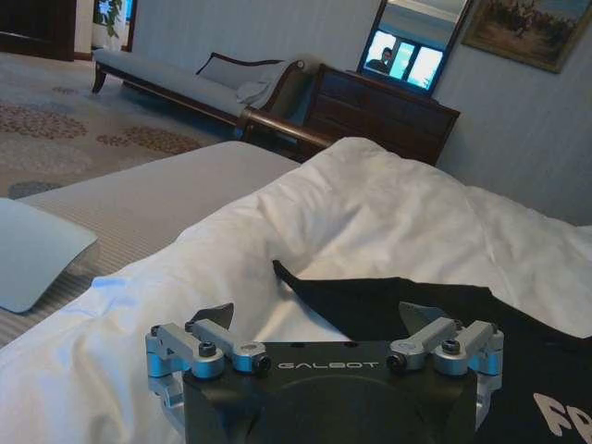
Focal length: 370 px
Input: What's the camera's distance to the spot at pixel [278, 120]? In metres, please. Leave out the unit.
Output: 1.70
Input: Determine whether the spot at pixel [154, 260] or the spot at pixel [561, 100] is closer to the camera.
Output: spot at pixel [154, 260]
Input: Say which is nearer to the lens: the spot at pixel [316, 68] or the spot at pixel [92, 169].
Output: spot at pixel [92, 169]
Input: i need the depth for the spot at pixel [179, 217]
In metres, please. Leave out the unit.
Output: 0.86
